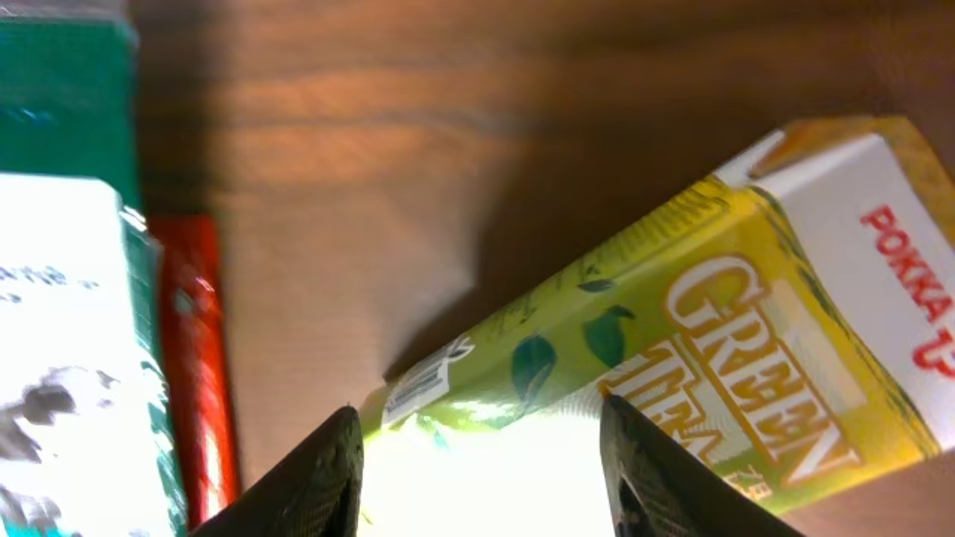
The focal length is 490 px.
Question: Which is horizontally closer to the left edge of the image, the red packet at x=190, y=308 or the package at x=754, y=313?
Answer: the red packet

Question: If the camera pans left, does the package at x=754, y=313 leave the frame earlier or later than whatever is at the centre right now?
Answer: earlier

